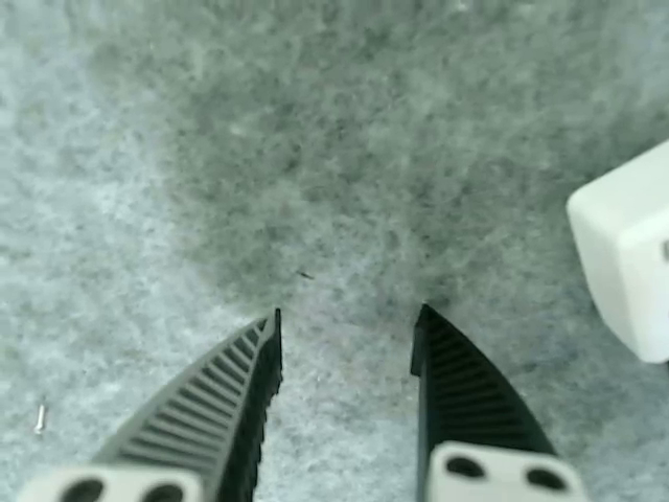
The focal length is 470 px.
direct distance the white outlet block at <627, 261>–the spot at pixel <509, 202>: 1 inch
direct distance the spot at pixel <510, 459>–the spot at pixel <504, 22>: 3 inches
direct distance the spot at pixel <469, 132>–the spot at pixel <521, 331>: 2 inches
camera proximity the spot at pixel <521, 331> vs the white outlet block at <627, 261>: the white outlet block at <627, 261>
